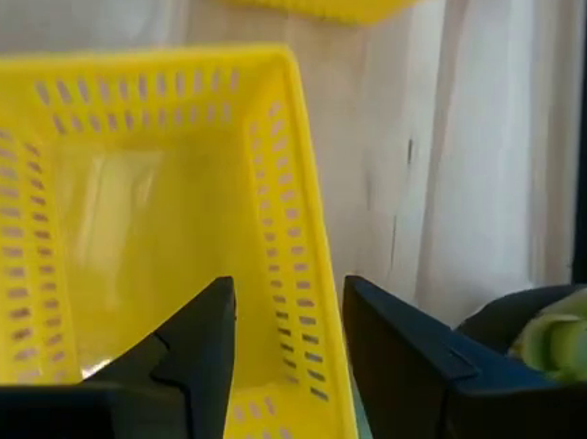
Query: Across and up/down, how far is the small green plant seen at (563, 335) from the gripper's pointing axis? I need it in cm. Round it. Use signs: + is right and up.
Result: 10, -4
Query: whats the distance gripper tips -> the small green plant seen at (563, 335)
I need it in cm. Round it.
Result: 12
